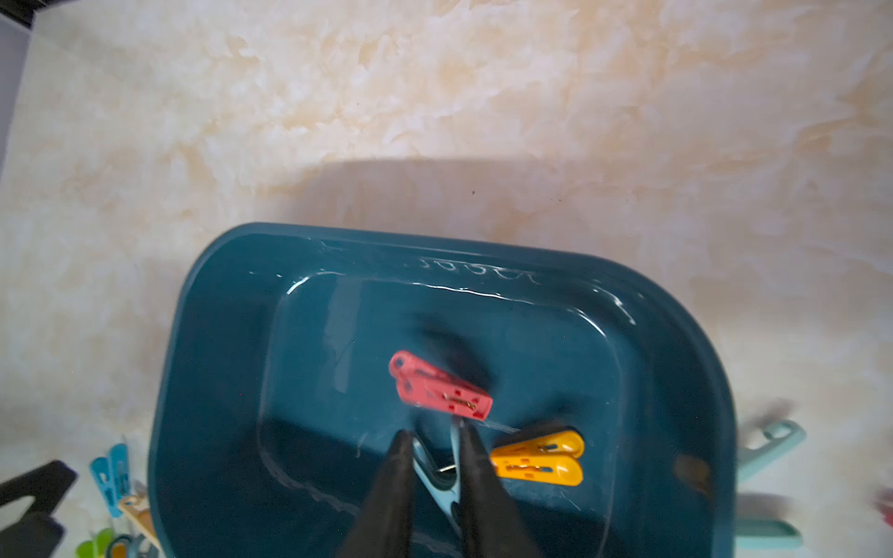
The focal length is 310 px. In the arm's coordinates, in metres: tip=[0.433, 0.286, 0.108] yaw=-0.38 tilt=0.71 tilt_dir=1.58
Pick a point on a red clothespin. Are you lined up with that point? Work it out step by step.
Red clothespin: at (429, 388)
Spot straight below the gripper: (481, 401)
Offset right in the picture ≈ -0.027 m
Offset up in the picture ≈ 0.005 m
Picture right, in the arm's axes = (cos(yaw), sin(yaw)) = (cos(-0.38), sin(-0.38)) = (0.929, -0.371)
Picture up, in the arm's axes = (-sin(yaw), cos(yaw)) = (0.371, 0.929)
Move = offset right · picture right + offset up · picture up = -0.027 · (0.929, -0.371) + 0.005 · (0.371, 0.929) = (-0.023, 0.015) m
Target = tip + move = (0.433, 0.286) + (-0.023, 0.015) = (0.410, 0.301) m
Length of the move = √((-0.023)² + 0.015²) = 0.027 m
Lined up (within 0.02 m)? 0.027 ≥ 0.02, so no
